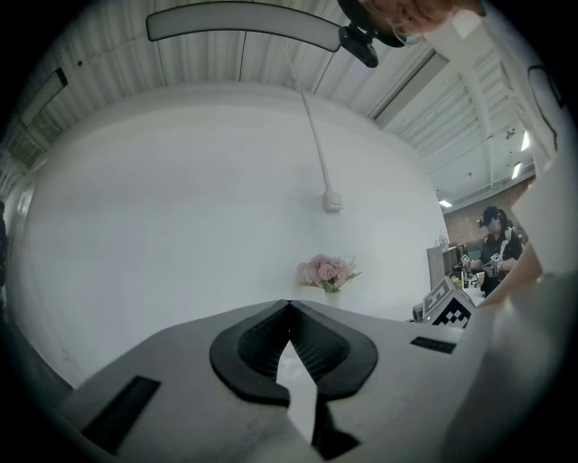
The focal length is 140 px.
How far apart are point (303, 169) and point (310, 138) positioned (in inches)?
11.03

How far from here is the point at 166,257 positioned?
1.356 ft

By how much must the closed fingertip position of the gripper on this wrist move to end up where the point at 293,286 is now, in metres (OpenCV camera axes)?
(0.004, 0.164, 0.412)

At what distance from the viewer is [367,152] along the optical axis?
3.003ft

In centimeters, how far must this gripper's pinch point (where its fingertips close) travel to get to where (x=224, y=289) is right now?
45.1

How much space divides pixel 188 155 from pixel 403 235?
1.380 meters

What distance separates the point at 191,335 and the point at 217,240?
0.495 metres

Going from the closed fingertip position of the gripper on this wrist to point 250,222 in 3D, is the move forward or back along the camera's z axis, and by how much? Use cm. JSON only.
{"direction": "forward", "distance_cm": 42.8}

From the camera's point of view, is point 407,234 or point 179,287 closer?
point 179,287

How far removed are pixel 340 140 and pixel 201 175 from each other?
3.051 feet

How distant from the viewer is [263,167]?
61.6 cm

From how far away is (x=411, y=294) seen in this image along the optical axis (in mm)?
706

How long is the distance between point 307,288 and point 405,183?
1.301 meters

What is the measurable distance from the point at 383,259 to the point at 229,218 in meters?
0.826

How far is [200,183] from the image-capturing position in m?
0.516

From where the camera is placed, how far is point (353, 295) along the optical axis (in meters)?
0.585

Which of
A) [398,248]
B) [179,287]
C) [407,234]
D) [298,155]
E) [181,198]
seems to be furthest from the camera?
[407,234]

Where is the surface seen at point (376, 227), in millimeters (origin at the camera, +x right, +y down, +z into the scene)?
(508, -26, 728)

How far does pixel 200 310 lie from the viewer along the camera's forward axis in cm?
40.6

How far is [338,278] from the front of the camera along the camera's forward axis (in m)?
0.349

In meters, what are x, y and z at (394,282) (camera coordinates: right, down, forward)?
(0.627, 0.306, 0.678)

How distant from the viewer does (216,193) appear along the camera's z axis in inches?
20.68

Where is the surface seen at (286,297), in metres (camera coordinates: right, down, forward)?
(-0.013, 0.259, 0.504)

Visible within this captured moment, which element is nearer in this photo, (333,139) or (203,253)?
(203,253)

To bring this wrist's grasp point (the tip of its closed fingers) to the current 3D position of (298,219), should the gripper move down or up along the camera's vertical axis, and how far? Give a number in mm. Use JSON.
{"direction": "up", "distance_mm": 109}

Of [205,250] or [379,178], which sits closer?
[205,250]

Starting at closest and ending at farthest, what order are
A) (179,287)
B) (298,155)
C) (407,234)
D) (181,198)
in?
(179,287), (181,198), (298,155), (407,234)
